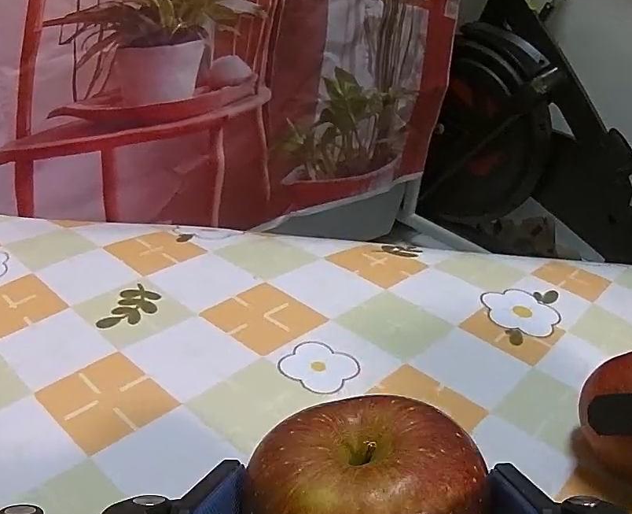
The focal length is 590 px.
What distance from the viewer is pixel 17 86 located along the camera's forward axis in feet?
2.05

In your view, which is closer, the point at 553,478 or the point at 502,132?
the point at 553,478

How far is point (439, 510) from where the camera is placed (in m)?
0.12

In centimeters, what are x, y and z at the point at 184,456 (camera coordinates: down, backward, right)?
(8.9, -25.1, -6.1)

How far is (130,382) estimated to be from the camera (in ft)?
0.95

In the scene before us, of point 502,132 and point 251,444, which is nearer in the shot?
point 251,444

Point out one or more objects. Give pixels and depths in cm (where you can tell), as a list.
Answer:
- exercise bike (601, 173)
- checked tablecloth (78, 353): 30.4 cm
- red-green apple (366, 507): 11.7 cm

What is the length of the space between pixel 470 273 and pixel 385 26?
78.2 cm

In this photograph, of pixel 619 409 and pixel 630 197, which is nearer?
pixel 619 409

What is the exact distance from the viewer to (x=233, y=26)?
2.699ft

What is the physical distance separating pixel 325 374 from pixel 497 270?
0.19 m

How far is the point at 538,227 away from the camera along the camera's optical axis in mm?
1407

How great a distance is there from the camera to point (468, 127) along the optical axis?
52.80 inches

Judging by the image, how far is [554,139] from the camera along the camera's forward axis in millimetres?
1248

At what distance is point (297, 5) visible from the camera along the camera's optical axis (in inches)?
35.21

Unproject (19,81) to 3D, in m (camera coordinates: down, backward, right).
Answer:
(-0.219, -0.624, -0.357)

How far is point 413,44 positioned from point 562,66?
344mm

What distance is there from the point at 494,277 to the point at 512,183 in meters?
0.98
